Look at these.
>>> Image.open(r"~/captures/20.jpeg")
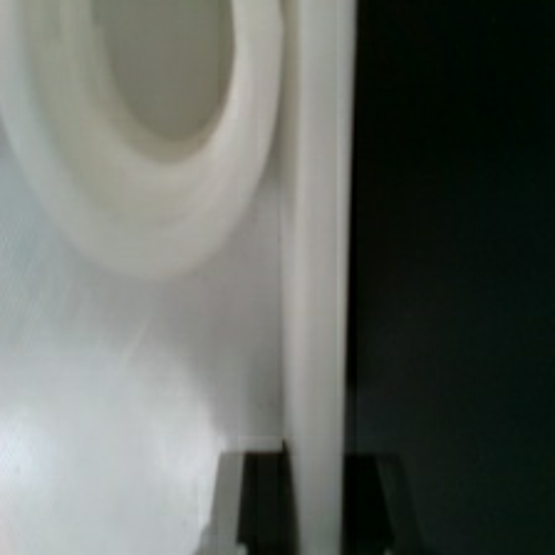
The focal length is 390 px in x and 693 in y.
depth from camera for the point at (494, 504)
0.113 metres

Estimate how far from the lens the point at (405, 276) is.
0.096 metres

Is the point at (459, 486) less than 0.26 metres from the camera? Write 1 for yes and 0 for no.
1

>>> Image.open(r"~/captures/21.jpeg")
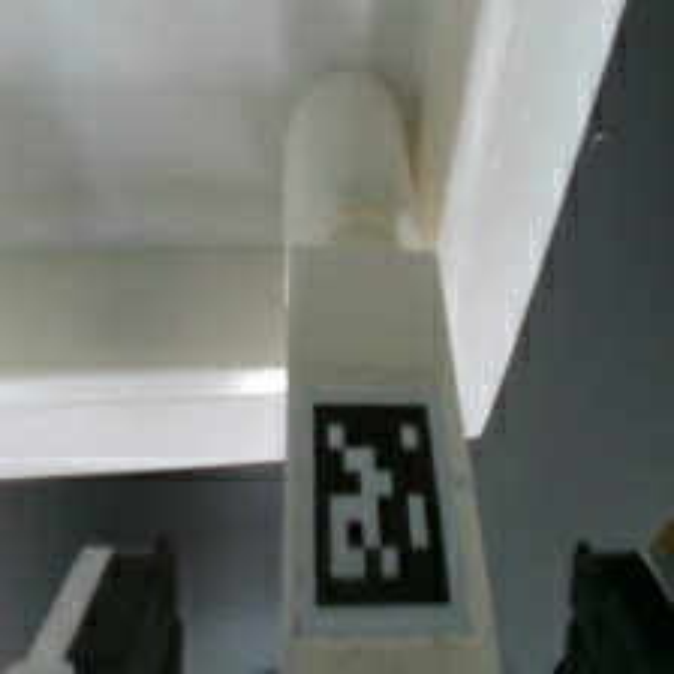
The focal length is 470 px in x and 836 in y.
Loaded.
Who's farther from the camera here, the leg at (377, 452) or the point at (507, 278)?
The point at (507, 278)

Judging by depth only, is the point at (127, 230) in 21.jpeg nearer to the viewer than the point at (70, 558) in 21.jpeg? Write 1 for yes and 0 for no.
1

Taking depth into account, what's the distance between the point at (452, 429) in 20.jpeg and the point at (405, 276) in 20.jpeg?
0.030 metres

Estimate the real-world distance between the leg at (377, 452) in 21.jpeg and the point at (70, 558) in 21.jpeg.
0.203 metres

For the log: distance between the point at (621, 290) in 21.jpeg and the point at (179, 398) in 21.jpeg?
0.151 metres

